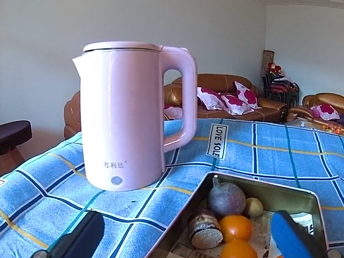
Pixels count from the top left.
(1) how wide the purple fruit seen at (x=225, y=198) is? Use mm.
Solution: About 46 mm.
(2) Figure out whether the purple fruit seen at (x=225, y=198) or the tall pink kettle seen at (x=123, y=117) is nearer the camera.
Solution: It's the purple fruit.
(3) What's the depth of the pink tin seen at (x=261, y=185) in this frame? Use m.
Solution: I'd estimate 0.245 m.
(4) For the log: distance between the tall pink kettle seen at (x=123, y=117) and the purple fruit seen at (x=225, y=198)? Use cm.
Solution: The distance is about 16.9 cm.
